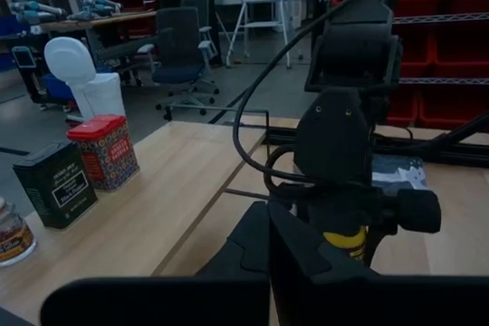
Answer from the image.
- How much does the dark tin at (53, 184) measure along its longest side?
- 3in.
- between the red tin at (105, 148) and the small pale-capped jar which is further from camera
- The red tin.
- How much distance separates the camera from the dark tin at (53, 184)?
- 12in.
